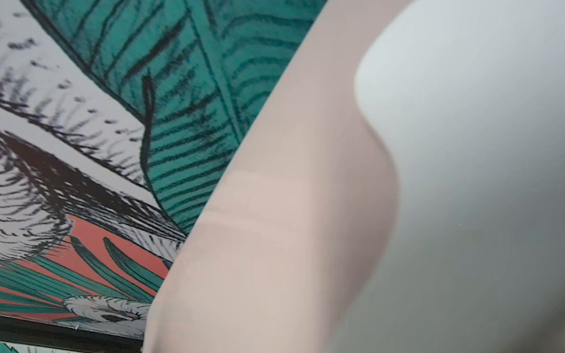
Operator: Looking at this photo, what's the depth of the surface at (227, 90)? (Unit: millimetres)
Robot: The surface at (227, 90) sits about 153 millimetres away.
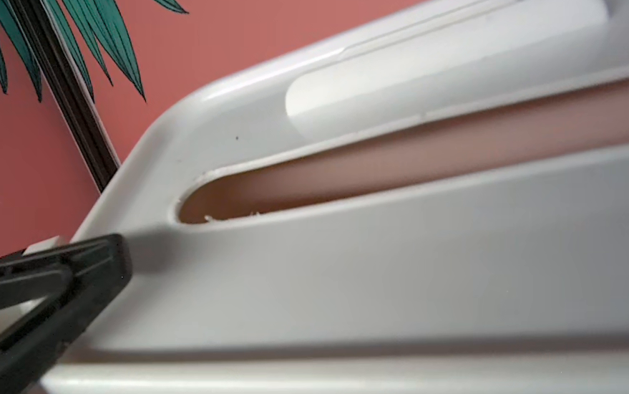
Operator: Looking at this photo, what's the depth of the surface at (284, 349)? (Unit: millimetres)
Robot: The surface at (284, 349) sits about 96 millimetres away.
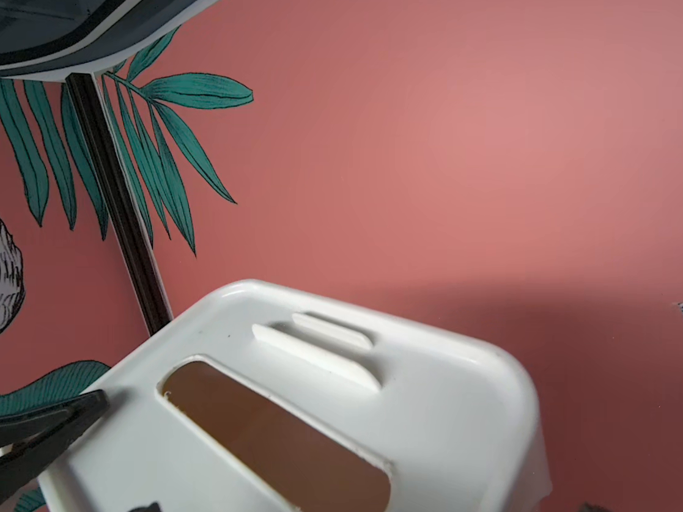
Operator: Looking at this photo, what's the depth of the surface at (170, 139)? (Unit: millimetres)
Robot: The surface at (170, 139) sits about 662 millimetres away.
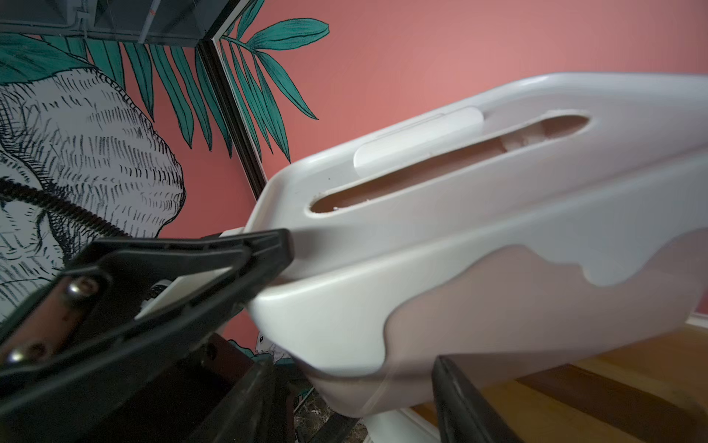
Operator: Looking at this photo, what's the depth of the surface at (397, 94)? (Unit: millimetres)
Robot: The surface at (397, 94) sits about 398 millimetres away.
